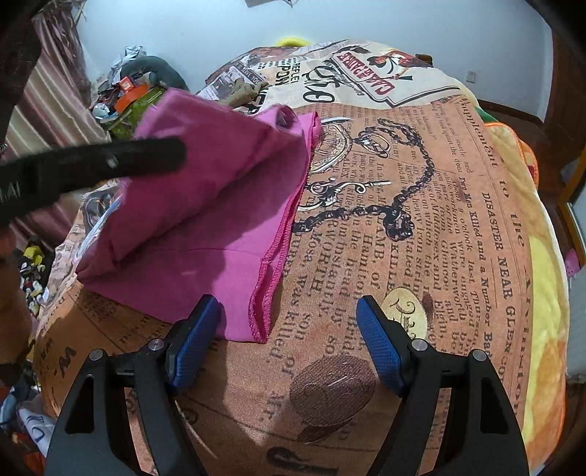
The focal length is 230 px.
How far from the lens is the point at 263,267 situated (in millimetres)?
129

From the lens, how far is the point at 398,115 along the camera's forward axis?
0.26 meters

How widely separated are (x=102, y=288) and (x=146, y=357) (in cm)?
10.6

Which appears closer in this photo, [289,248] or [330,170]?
[289,248]

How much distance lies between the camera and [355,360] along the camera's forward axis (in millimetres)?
93

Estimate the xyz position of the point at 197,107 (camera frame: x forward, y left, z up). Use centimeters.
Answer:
(9.1, 4.4, 6.7)

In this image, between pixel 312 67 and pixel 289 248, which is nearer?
pixel 289 248

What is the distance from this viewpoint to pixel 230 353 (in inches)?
3.89

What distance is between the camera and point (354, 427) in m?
0.07

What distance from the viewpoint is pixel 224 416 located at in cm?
7.3

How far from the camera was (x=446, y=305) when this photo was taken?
114 mm

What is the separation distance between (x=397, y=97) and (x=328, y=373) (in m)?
0.39

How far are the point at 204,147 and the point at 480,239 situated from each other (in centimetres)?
21.2

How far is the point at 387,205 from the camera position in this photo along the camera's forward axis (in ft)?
0.53

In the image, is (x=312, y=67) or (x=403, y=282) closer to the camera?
(x=403, y=282)

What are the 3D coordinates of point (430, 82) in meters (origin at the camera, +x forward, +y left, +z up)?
(0.259, -0.251, 0.279)

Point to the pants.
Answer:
(205, 205)

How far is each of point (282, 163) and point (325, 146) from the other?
79mm
